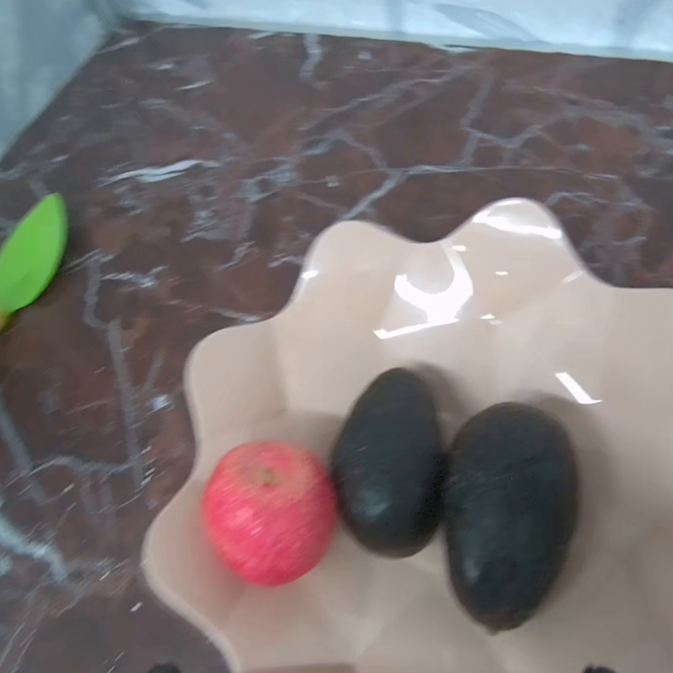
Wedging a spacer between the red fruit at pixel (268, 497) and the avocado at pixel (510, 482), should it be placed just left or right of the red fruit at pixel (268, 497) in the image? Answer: right
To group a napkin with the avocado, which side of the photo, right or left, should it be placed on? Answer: right
